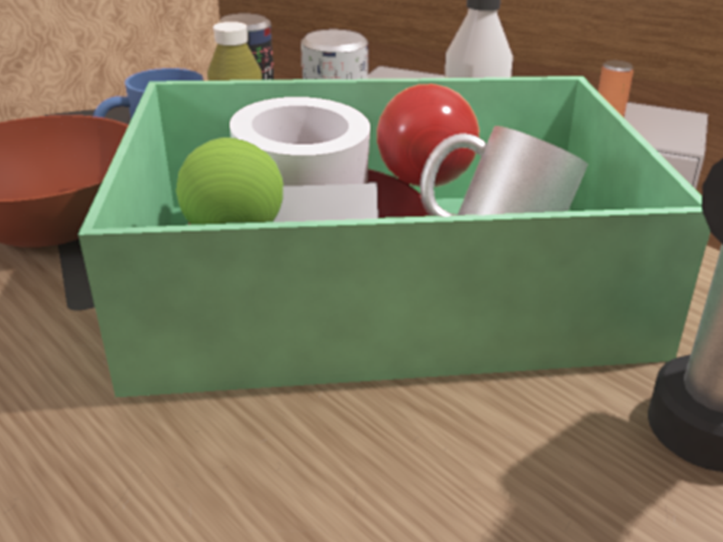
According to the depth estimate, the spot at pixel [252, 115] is 613mm from the camera.
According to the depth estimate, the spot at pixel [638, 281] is 490mm from the camera.
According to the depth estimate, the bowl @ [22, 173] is 729mm from the camera.
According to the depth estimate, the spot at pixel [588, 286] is 488mm from the camera.
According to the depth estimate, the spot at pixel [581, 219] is 461mm from the camera.
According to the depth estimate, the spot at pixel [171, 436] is 475mm from the camera.
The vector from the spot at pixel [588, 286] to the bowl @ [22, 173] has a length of 527mm.
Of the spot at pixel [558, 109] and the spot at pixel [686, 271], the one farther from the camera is the spot at pixel [558, 109].
